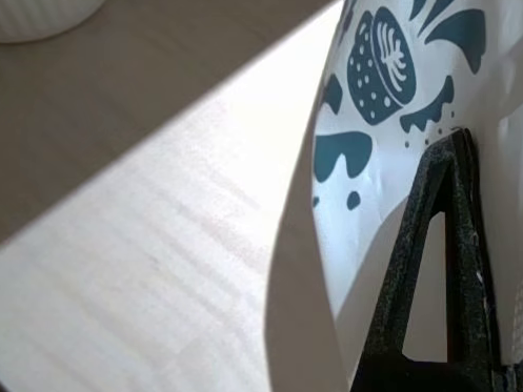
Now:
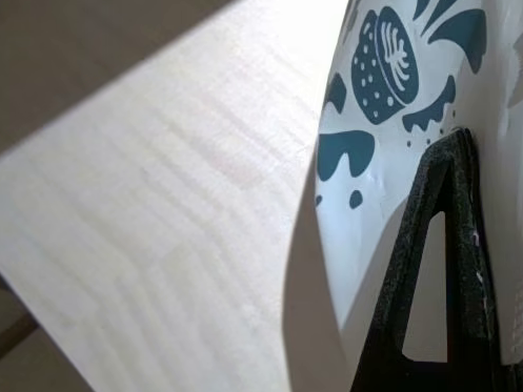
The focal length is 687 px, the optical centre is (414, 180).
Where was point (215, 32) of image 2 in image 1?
[220, 104]
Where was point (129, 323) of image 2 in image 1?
out of view
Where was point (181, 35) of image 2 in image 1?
[185, 109]
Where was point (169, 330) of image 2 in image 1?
out of view
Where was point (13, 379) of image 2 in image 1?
out of view
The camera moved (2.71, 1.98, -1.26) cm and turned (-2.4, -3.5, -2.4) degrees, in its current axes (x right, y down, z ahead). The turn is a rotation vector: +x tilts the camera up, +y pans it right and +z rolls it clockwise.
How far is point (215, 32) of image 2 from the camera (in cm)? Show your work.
In image 1: (220, 104)
Lens distortion: small
Corrected for the turn = (220, 104) rotated by (2.4, 3.5, 2.4) degrees = (268, 69)
Parallax in x = 268 - 215 = 53 px
Pixels from centre = 268 - 414 = -146 px
Depth = (focal length × move right - pixels from centre × move ahead) / parallax = (687 × 2.71 - (-146) × (-1.26)) / 53 = (1861.77 - 183.96) / 53 = 1677.81 / 53 = 31.7 cm
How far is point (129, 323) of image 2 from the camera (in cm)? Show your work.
In image 1: out of view, so can't triangulate
Estimated depth ≈ 27.3 cm
